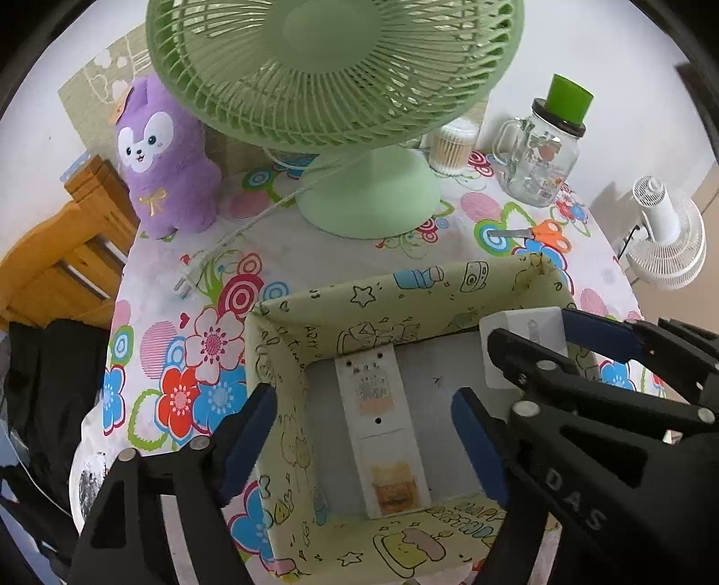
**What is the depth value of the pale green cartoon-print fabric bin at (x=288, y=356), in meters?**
0.167 meters.

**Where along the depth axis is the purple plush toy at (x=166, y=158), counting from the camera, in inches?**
8.0 inches.

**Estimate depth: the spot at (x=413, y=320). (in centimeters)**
17.6 centimeters.

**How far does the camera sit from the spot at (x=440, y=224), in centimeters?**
28.6 centimeters.

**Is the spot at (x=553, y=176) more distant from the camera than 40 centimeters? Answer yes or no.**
No.

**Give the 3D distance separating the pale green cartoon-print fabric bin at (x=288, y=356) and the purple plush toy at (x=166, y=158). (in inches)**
10.0 inches.

